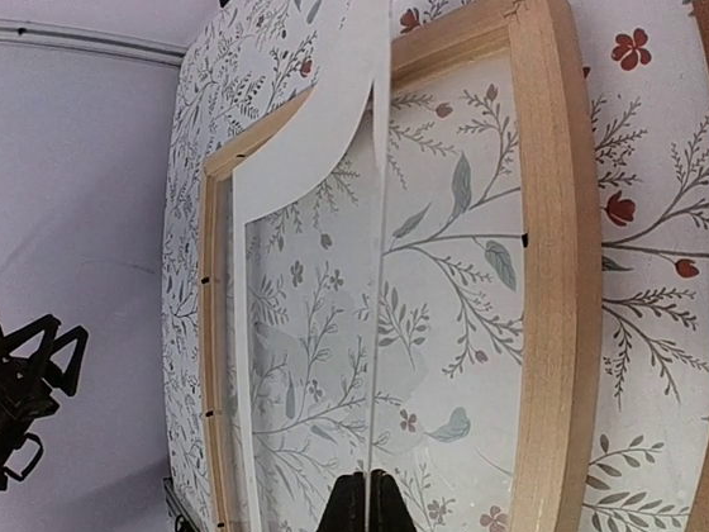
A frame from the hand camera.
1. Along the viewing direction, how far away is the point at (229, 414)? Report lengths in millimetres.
I'd estimate 359 millimetres.
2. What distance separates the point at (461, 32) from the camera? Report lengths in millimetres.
The point at (461, 32) sits about 154 millimetres away.
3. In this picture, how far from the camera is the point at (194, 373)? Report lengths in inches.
Approximately 18.7 inches.
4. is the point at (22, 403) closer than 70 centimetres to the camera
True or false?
true
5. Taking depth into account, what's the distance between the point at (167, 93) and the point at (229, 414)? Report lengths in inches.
Somewhere around 21.5 inches.
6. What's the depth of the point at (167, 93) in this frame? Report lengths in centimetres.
Maybe 64.0 centimetres.
